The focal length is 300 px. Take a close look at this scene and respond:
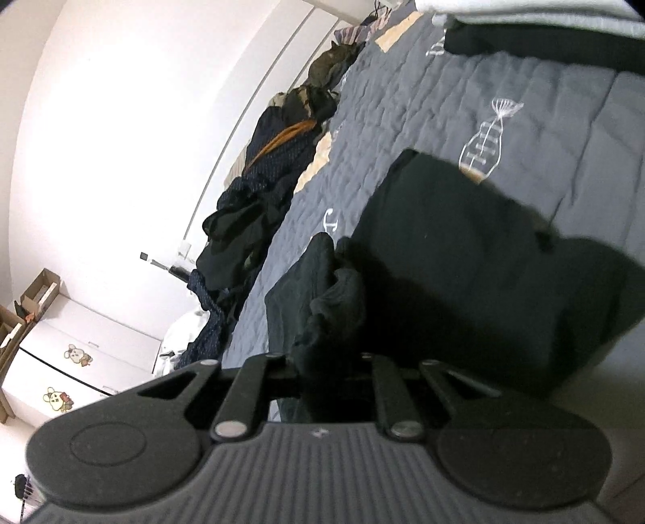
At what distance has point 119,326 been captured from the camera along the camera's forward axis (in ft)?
7.318

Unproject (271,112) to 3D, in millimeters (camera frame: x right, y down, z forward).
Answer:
(-175, -579, 988)

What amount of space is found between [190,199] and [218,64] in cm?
87.3

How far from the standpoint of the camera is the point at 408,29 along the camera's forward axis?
24.00 inches

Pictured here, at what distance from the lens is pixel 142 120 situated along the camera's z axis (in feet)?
4.821

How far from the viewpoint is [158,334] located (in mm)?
2389

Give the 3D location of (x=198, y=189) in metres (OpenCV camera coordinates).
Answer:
(-0.757, -0.505, 1.729)

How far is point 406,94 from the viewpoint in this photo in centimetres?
44.9

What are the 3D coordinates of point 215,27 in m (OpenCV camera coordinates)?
(-0.605, -1.415, 1.243)

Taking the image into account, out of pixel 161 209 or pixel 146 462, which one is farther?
pixel 161 209

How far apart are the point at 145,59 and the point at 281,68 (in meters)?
0.887

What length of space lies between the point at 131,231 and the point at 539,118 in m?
2.295

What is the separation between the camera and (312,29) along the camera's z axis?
4.236ft

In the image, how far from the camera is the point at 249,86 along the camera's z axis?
1.432 meters

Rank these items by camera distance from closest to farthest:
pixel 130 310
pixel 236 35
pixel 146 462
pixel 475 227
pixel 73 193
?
pixel 146 462, pixel 475 227, pixel 236 35, pixel 73 193, pixel 130 310

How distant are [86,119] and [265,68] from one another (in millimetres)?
1269

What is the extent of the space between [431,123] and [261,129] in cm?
80.2

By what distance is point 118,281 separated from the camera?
2.061 meters

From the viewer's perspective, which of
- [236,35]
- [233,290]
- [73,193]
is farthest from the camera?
[73,193]

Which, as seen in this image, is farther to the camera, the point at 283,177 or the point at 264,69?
the point at 264,69

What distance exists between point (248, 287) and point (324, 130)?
1.787ft

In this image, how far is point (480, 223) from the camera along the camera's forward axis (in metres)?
0.187

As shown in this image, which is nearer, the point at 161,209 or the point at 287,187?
the point at 287,187
